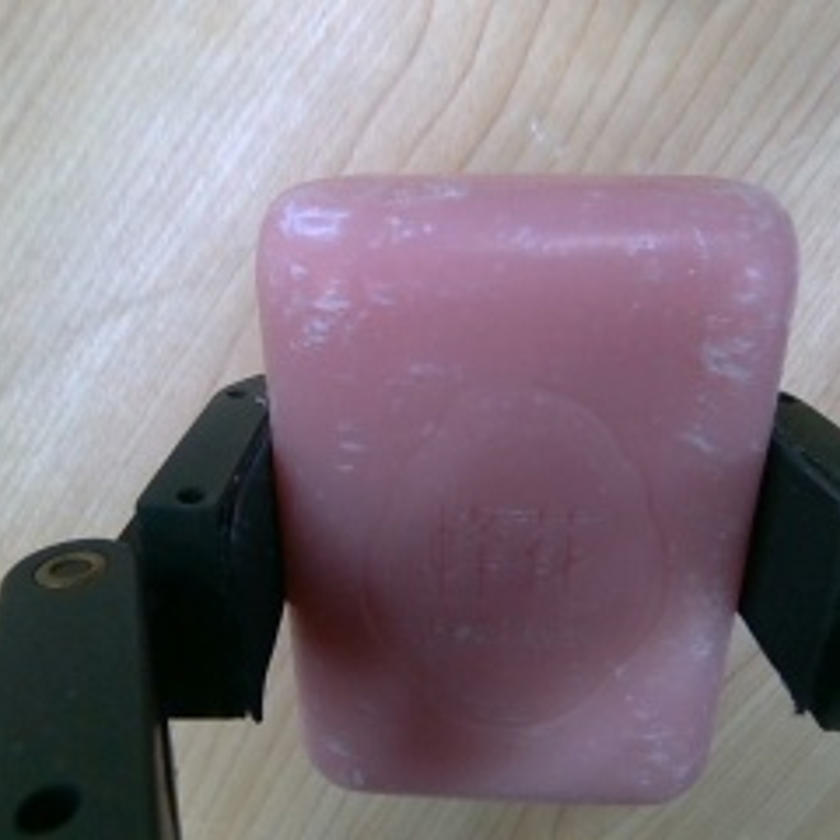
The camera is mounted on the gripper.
Jaw opening for the pink soap bar located at 523,323? [inches] 1.9in
